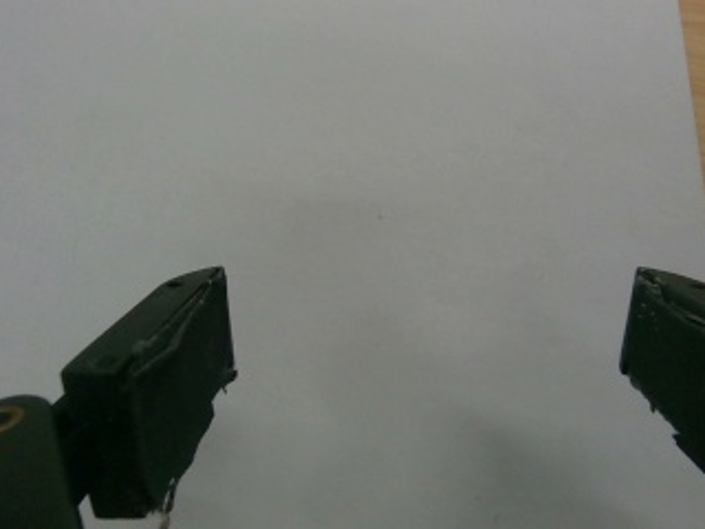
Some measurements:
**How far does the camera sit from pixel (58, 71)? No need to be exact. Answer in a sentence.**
The depth of pixel (58, 71) is 0.22 metres.

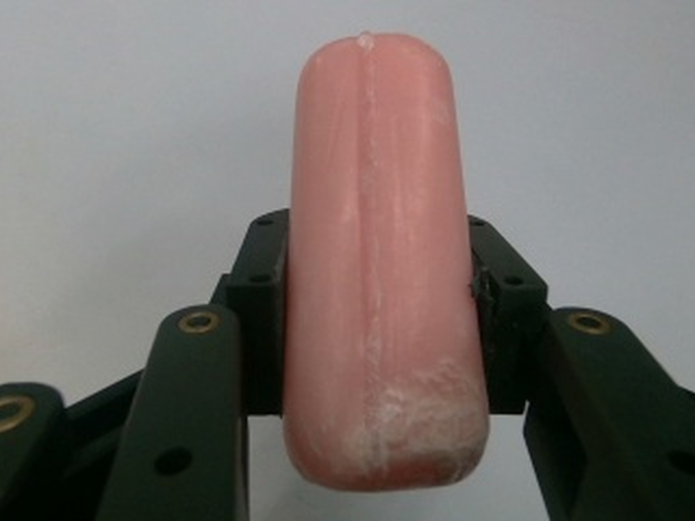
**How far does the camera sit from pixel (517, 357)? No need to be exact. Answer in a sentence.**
The depth of pixel (517, 357) is 0.08 metres.

